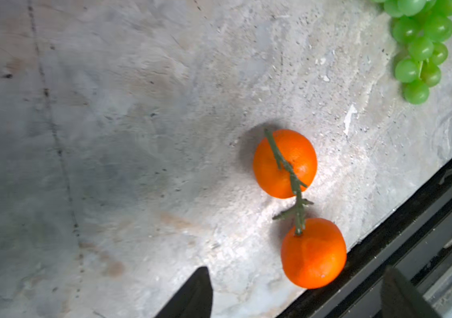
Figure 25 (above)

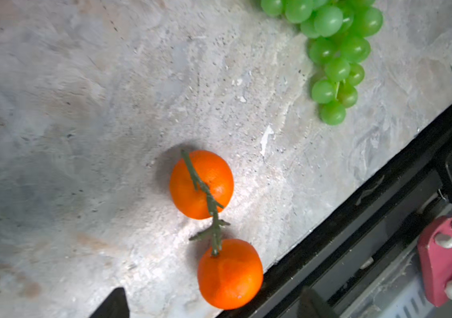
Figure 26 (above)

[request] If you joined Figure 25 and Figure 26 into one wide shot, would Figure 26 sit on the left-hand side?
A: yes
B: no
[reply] B
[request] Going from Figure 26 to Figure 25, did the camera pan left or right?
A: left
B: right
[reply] A
